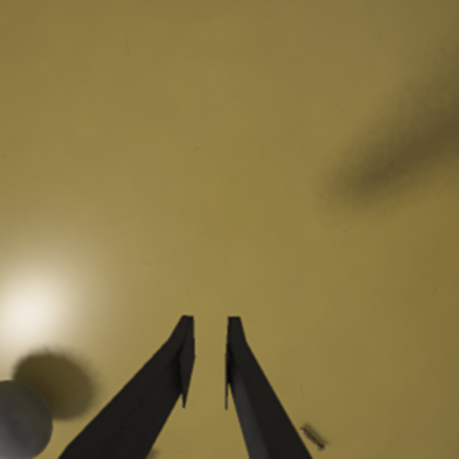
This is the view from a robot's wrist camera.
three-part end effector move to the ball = left by 5.7 in, then down by 3.9 in, then forward by 1.4 in
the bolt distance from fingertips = 6.9 in
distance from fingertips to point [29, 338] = 7.1 in
